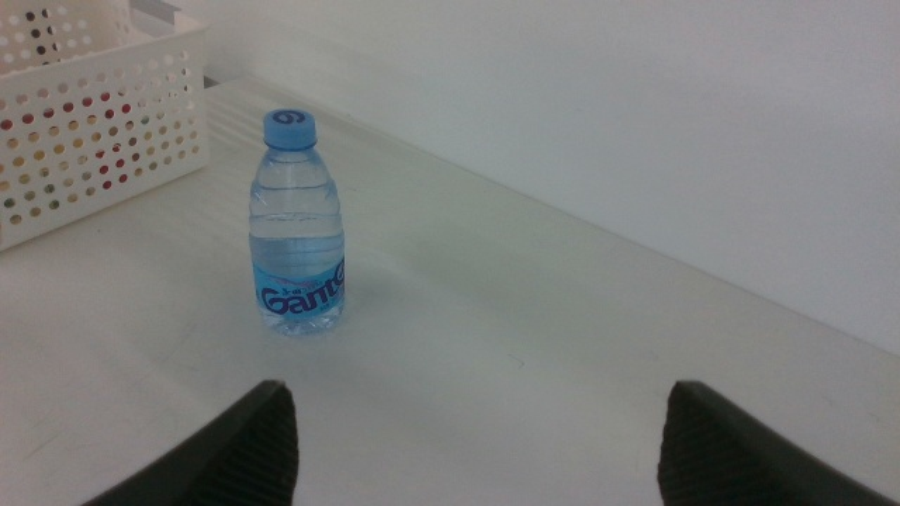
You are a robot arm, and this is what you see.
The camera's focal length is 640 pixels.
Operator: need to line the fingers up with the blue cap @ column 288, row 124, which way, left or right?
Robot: left
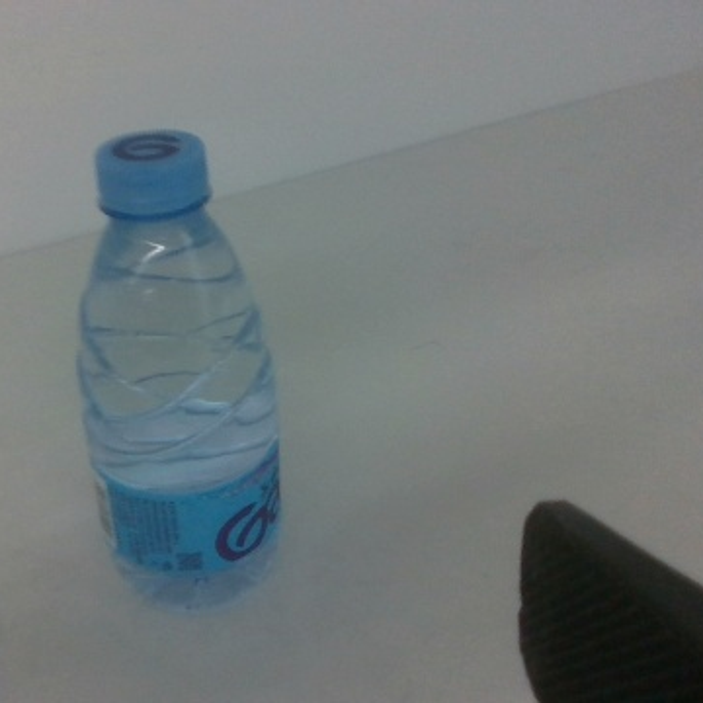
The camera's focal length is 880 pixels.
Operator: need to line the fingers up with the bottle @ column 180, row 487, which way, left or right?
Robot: left
